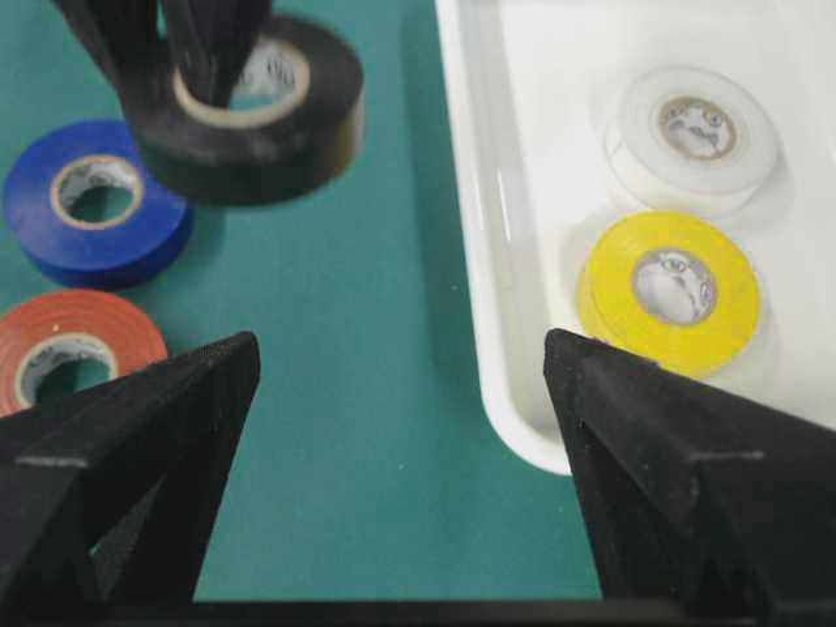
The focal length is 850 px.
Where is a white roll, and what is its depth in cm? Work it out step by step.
Location: (692, 131)
Edges: (631, 85), (747, 201)
Size in pixels = sqrt((747 - 631)^2 + (201 - 85)^2) = 164 px
Real size: about 7.5 cm
Depth = focal length * real size / size in pixels = 850 * 7.5 / 164 = 38.9 cm
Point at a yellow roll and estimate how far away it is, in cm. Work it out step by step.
Location: (669, 294)
Edges: (591, 255), (757, 326)
Size in pixels = sqrt((757 - 591)^2 + (326 - 255)^2) = 181 px
Real size: about 7.3 cm
Depth = focal length * real size / size in pixels = 850 * 7.3 / 181 = 34.3 cm
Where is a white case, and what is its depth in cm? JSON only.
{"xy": [490, 261], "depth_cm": 32.8}
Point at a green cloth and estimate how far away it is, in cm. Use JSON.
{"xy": [367, 393], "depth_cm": 33.7}
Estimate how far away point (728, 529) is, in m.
0.082
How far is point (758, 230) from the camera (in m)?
0.391
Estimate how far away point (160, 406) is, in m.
0.110
